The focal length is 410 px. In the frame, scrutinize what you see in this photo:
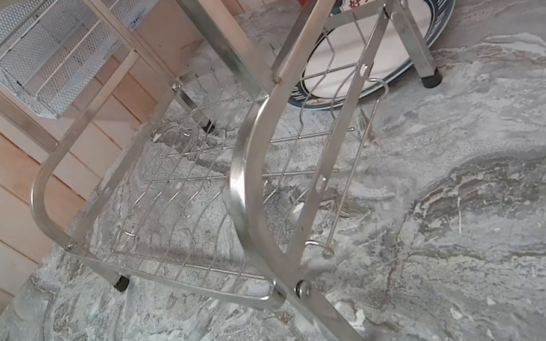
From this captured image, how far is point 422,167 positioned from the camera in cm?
32.2

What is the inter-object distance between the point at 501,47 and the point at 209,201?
1.036ft

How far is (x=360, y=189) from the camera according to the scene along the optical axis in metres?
0.345

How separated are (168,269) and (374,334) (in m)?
0.244

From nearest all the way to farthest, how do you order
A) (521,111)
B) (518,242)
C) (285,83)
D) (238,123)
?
1. (285,83)
2. (518,242)
3. (521,111)
4. (238,123)

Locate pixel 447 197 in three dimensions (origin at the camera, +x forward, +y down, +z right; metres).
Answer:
(0.295, 0.017, 0.120)

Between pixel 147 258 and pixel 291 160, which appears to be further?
pixel 147 258

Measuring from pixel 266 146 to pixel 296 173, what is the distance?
0.673 ft

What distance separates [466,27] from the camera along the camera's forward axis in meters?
0.386

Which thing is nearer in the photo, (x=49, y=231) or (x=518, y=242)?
(x=518, y=242)

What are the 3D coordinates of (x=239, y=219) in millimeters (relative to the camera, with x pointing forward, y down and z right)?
(195, 22, -17)

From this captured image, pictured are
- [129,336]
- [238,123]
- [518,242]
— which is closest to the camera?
[518,242]

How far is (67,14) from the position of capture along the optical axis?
2.016ft

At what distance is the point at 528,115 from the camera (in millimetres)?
297

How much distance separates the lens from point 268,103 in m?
0.204

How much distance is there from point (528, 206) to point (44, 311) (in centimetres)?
57.4

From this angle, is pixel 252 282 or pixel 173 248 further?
pixel 173 248

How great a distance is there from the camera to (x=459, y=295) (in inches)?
9.93

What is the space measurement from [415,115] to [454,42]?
8.3cm

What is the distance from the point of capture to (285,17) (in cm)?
66.0

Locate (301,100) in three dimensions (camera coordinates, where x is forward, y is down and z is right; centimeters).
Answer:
(45.4, -7.5, 2.8)

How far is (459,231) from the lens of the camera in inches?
10.85

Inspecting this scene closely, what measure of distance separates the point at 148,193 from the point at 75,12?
12.18 inches
